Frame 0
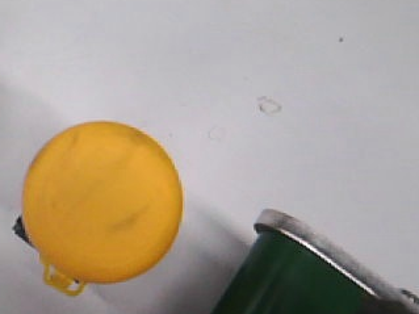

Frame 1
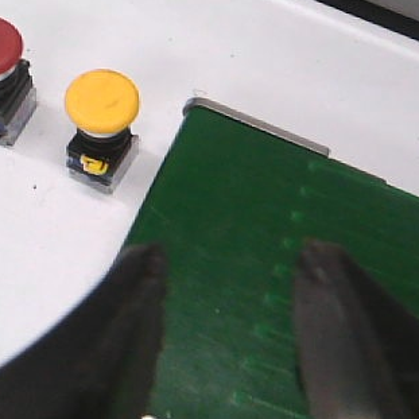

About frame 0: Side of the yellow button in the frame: left.
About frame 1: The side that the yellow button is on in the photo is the left.
